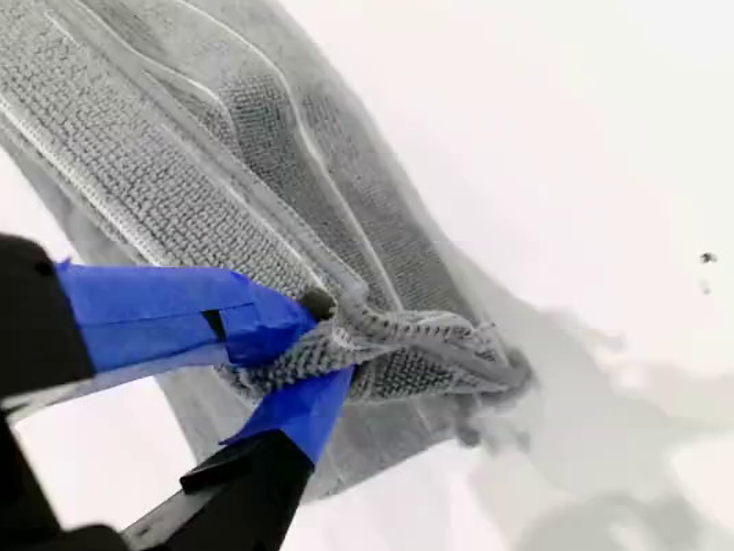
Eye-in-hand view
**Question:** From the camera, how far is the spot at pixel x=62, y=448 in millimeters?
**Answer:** approx. 369 millimeters

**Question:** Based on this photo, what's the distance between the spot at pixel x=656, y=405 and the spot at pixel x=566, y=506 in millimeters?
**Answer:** approx. 51 millimeters

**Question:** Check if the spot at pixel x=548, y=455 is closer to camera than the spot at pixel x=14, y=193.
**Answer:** yes

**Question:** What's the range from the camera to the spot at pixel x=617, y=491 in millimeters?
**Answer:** approx. 208 millimeters

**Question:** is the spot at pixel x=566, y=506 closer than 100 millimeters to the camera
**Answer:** no

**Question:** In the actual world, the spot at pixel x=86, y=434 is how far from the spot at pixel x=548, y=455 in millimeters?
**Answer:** approx. 261 millimeters

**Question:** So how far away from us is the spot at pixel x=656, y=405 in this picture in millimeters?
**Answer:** approx. 195 millimeters

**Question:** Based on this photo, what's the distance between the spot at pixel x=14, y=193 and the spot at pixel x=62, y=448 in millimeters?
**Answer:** approx. 147 millimeters

